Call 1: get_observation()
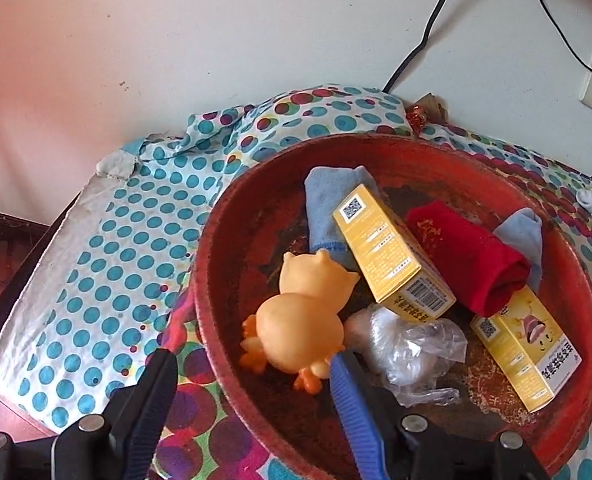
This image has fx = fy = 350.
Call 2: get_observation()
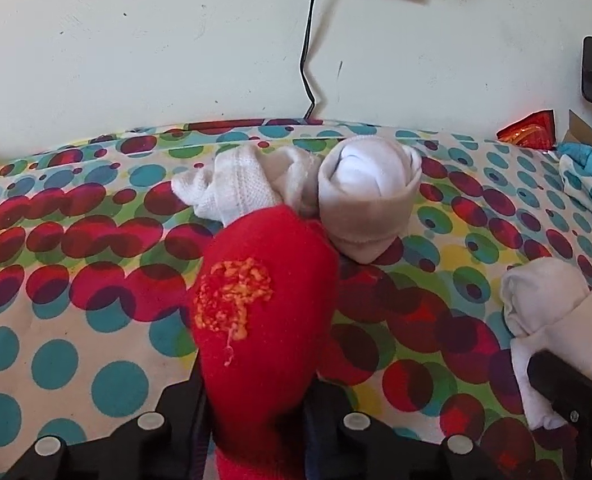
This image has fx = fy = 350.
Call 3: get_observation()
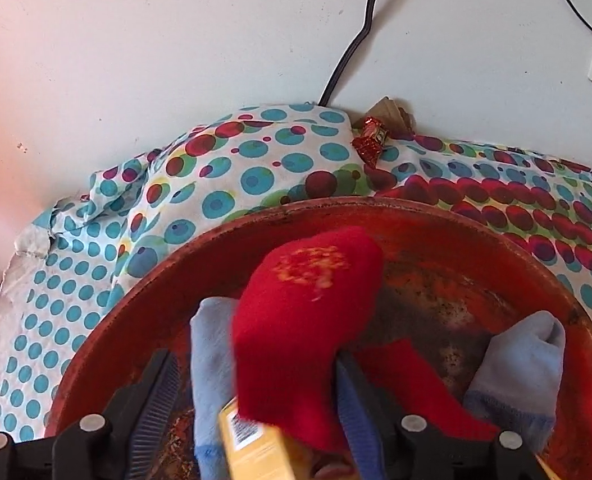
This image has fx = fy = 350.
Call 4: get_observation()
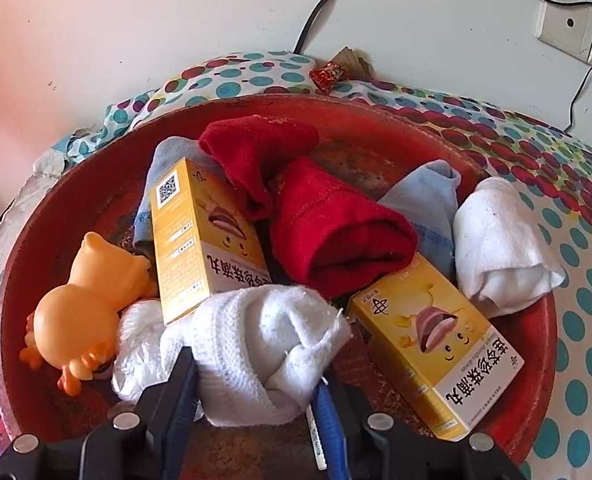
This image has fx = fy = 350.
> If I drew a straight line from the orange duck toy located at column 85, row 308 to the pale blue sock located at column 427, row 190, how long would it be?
From the orange duck toy located at column 85, row 308 to the pale blue sock located at column 427, row 190 it is 7.6 in.
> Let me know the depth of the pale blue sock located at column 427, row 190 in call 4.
The pale blue sock located at column 427, row 190 in call 4 sits 7.4 in from the camera.
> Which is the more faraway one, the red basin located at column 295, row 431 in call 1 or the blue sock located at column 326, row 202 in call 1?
As for the red basin located at column 295, row 431 in call 1 and the blue sock located at column 326, row 202 in call 1, the farther away is the blue sock.
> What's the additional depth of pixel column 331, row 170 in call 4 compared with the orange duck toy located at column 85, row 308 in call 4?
The distance from the camera to pixel column 331, row 170 in call 4 minus the distance to the orange duck toy located at column 85, row 308 in call 4 comes out to 5.1 in.
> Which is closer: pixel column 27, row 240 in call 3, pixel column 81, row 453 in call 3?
Comparing how far pixel column 27, row 240 in call 3 and pixel column 81, row 453 in call 3 are from the camera, the nearer is pixel column 81, row 453 in call 3.
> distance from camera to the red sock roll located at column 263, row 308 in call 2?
The depth of the red sock roll located at column 263, row 308 in call 2 is 3.3 in.
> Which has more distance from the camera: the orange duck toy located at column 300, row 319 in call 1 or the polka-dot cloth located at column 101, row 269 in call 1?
Given the polka-dot cloth located at column 101, row 269 in call 1 and the orange duck toy located at column 300, row 319 in call 1, the farther one from the lens is the polka-dot cloth.
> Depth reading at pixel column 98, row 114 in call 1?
The photo places pixel column 98, row 114 in call 1 at a depth of 22.7 in.
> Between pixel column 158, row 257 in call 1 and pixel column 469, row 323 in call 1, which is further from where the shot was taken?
Of pixel column 469, row 323 in call 1 and pixel column 158, row 257 in call 1, the one with the larger depth is pixel column 158, row 257 in call 1.
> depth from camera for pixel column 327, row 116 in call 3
Pixel column 327, row 116 in call 3 sits 12.3 in from the camera.
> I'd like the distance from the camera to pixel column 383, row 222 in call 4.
From where the picture was taken, pixel column 383, row 222 in call 4 is about 6.1 in away.
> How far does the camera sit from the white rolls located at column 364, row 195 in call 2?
Relative to the camera, the white rolls located at column 364, row 195 in call 2 sits at a depth of 5.9 in.
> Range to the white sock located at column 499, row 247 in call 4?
Along the camera's viewing axis, the white sock located at column 499, row 247 in call 4 is 5.7 in out.
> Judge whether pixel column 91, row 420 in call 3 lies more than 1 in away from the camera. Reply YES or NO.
YES
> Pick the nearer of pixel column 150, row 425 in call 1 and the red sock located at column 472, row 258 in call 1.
Between pixel column 150, row 425 in call 1 and the red sock located at column 472, row 258 in call 1, the one that comes first in depth is pixel column 150, row 425 in call 1.
